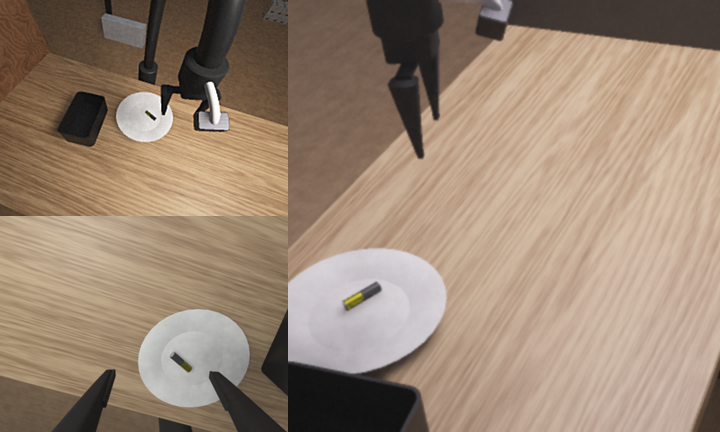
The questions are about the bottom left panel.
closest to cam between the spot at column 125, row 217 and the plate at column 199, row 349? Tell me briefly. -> Should be the spot at column 125, row 217.
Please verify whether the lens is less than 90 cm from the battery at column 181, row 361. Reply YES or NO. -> YES.
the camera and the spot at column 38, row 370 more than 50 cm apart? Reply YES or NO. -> NO.
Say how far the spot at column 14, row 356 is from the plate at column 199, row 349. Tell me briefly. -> They're about 37.8 cm apart.
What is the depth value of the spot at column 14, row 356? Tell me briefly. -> 37.3 cm from the camera.
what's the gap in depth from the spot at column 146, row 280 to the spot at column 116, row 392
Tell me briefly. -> The spot at column 116, row 392 is 7.6 cm farther back.
